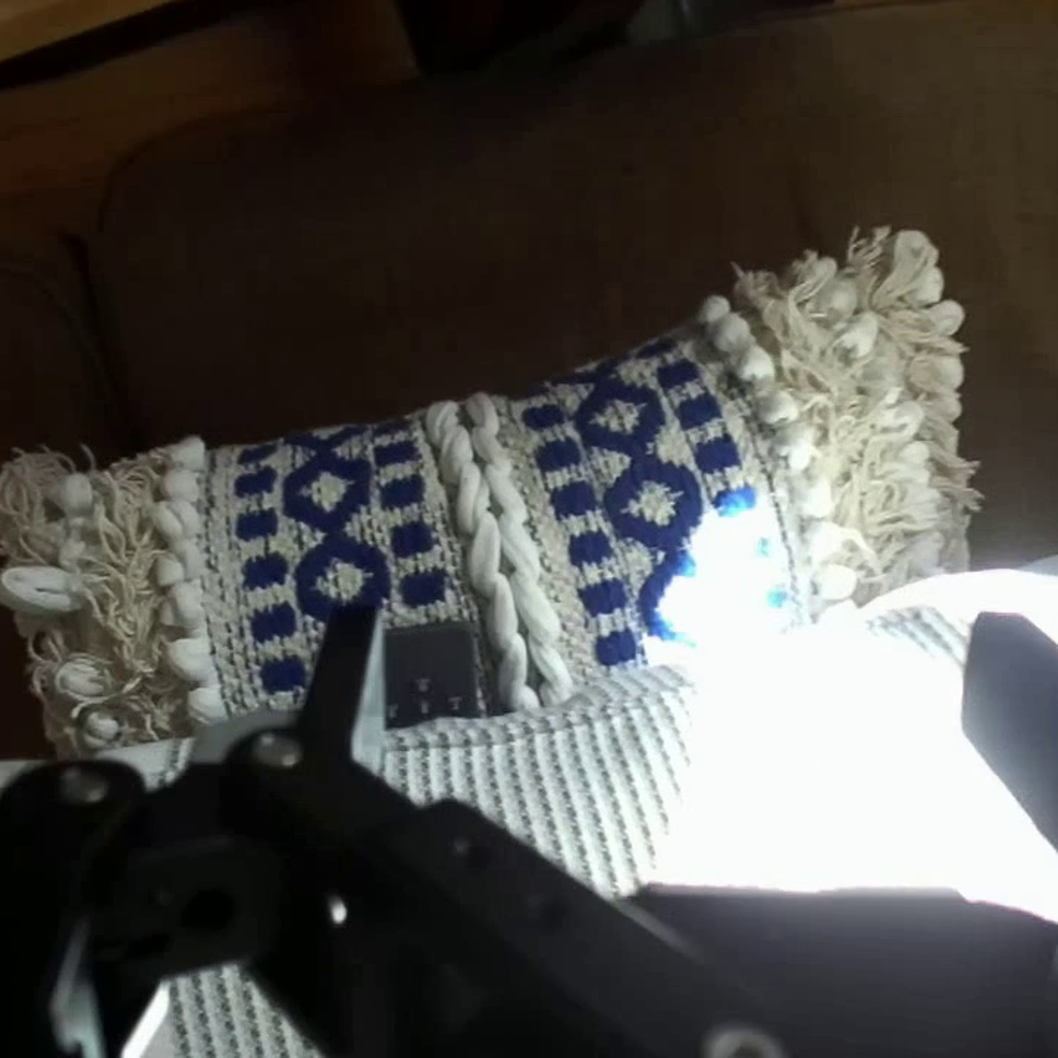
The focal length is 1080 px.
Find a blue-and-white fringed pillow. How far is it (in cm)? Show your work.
Position in the image: (656, 509)
Endpoints: (28, 648), (959, 402)
Size in the image = √((959 - 28)² + (648 - 402)²) = 963 px
Real size ≈ 43.9 cm
Depth = focal length · real size / size in the image = 1080 · 43.9 / 963 = 49.2 cm
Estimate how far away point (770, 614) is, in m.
0.469
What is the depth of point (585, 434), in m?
0.470
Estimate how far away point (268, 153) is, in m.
0.559
